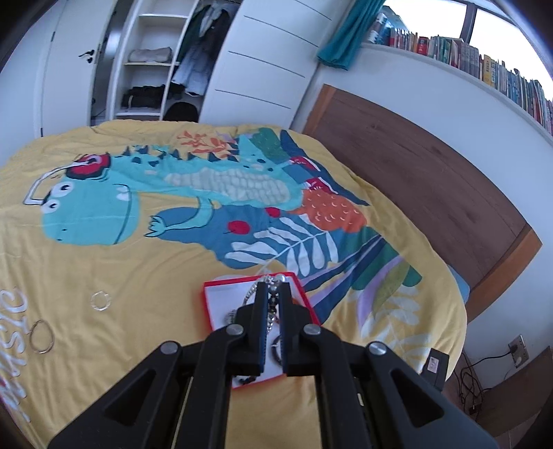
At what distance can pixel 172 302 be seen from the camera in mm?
358

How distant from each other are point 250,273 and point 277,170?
21.75 inches

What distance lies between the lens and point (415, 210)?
0.81 meters

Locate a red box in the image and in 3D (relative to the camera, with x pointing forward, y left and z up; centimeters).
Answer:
(221, 287), at (40.8, 10.4, -11.1)

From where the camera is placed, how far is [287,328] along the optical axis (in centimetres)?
8.2

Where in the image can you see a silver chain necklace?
[253, 291]

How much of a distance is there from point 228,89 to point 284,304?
1543 mm

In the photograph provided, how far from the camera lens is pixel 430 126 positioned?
0.71 metres

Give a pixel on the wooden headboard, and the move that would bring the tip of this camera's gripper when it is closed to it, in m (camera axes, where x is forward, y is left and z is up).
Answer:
[415, 173], offset (0.667, -0.657, 0.311)

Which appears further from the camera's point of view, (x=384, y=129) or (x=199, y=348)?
(x=384, y=129)

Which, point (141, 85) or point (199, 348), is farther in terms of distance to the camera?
point (141, 85)

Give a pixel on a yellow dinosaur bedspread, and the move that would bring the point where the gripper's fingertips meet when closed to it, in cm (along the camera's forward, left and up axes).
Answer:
(104, 263), offset (21.0, 35.8, -2.9)

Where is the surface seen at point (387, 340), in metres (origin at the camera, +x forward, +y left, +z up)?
(0.424, -0.282, -0.267)

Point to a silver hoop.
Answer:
[41,337]

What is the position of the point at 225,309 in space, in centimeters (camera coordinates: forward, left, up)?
(38.9, 9.5, -15.1)

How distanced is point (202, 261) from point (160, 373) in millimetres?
415

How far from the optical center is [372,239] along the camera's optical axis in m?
0.61

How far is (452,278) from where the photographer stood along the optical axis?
1.500ft

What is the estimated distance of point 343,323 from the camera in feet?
1.46

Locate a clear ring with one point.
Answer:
(100, 301)

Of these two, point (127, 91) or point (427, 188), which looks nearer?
point (427, 188)

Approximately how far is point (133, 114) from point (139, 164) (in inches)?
35.78

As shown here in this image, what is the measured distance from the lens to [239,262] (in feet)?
1.59
